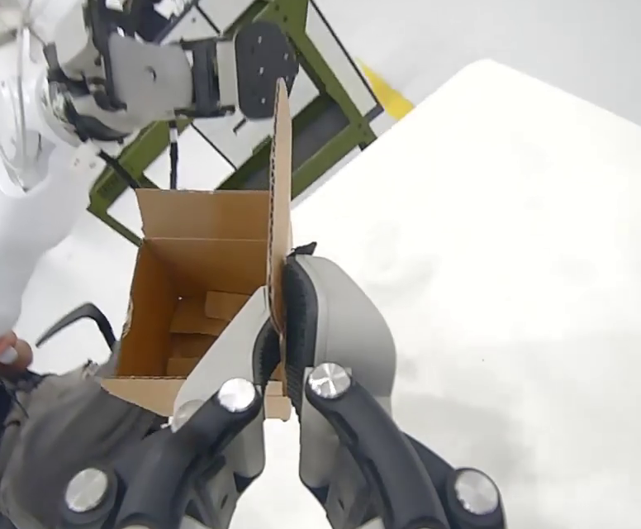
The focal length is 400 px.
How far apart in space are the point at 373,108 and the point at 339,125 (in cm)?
50.2

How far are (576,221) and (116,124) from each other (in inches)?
13.39

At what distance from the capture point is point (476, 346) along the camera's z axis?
298 millimetres

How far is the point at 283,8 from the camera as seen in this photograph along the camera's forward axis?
693 mm

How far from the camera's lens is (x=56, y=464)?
536 millimetres

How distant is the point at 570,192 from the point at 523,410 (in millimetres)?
179

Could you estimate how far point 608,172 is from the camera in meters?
0.30

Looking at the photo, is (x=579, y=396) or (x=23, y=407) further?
(x=23, y=407)

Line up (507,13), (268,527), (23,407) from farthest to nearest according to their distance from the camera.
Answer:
(507,13)
(23,407)
(268,527)

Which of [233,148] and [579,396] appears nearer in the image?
[579,396]

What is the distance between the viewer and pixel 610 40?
996mm

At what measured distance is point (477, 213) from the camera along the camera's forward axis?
1.191 feet

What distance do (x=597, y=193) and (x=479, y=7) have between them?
1.47 meters

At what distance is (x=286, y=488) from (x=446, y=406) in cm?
16.1

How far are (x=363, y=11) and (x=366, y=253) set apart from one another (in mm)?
2091

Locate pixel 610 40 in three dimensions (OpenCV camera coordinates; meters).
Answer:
(0.746, -0.578, 0.999)

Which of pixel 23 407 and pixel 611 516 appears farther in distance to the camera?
pixel 23 407

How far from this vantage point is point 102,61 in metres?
0.22

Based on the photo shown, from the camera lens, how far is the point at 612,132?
12.64 inches

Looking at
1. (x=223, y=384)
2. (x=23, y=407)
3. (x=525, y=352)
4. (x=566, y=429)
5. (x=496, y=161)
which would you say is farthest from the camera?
(x=23, y=407)

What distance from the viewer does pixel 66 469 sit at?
0.54 m

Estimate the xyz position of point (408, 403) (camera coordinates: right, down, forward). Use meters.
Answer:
(0.070, 0.108, 0.308)

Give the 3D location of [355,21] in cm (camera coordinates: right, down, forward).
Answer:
(18.2, -126.3, 204.5)
